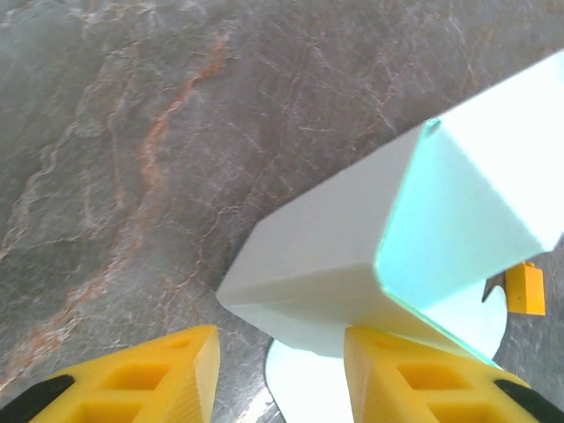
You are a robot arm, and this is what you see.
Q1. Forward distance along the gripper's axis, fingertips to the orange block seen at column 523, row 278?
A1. Only counting the approach direction, the orange block seen at column 523, row 278 is forward of the fingertip plane by 16.5 cm.

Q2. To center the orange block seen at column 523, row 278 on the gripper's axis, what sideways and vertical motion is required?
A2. Aligning the claw with the orange block seen at column 523, row 278 in the gripper's own frame takes 19.9 cm right and 10.0 cm down.

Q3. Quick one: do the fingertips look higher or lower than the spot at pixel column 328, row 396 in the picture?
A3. The fingertips are higher in the picture.

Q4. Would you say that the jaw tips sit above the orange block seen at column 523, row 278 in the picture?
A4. No.

